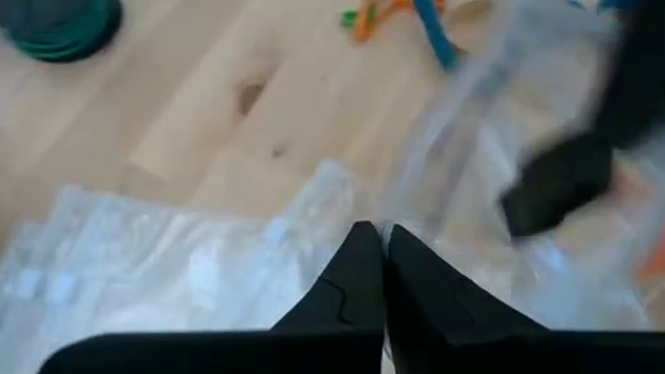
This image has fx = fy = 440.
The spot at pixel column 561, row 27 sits 30 cm from the camera.
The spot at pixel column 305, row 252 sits 23 cm from the camera.
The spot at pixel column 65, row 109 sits 26 cm from the camera.
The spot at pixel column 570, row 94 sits 28 cm from the camera.
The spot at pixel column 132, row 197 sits 24 cm from the camera.
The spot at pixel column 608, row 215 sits 25 cm from the camera.
